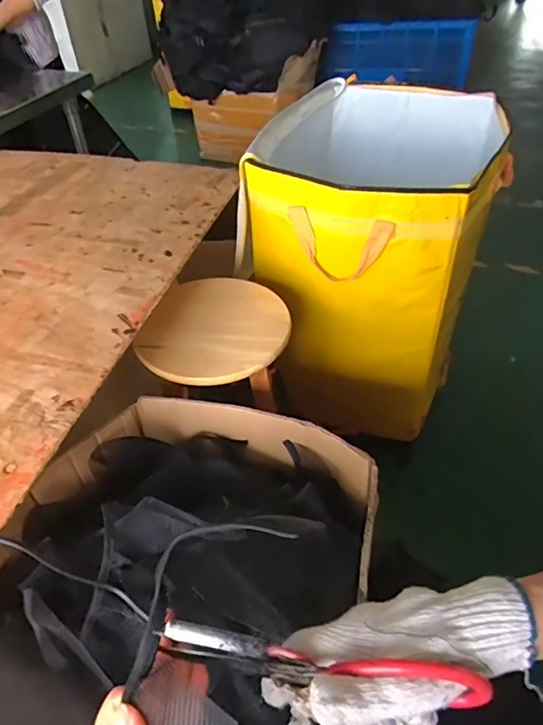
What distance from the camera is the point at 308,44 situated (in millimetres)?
2505

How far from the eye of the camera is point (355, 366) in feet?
4.01

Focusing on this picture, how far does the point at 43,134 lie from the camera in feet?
5.33

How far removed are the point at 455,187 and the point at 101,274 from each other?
1.995 feet

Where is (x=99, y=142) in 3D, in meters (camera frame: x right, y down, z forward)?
(-0.594, -0.758, 1.734)

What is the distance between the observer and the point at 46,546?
0.65m

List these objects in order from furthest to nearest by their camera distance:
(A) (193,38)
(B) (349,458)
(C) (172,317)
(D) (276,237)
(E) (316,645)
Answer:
(A) (193,38)
(D) (276,237)
(C) (172,317)
(B) (349,458)
(E) (316,645)

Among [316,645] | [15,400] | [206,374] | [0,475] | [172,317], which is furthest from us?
[172,317]

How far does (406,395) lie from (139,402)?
0.73 metres

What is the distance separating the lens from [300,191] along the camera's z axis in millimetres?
966

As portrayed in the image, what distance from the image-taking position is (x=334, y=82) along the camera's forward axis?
4.581 ft

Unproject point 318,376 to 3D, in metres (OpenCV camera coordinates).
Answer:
(0.120, 0.037, 1.275)

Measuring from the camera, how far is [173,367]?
87.1 cm

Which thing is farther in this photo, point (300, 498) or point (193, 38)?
point (193, 38)

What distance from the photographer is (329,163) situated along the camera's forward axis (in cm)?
164.0

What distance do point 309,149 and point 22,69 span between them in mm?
955

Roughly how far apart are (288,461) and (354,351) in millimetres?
463

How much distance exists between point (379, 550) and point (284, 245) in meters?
0.73

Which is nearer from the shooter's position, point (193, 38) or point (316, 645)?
point (316, 645)

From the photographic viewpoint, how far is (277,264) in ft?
3.65

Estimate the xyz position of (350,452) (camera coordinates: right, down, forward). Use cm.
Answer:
(11.1, 12.7, 70.9)

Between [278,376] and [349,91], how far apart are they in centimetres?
83.4

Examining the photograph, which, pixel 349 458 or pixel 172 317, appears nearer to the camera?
pixel 349 458
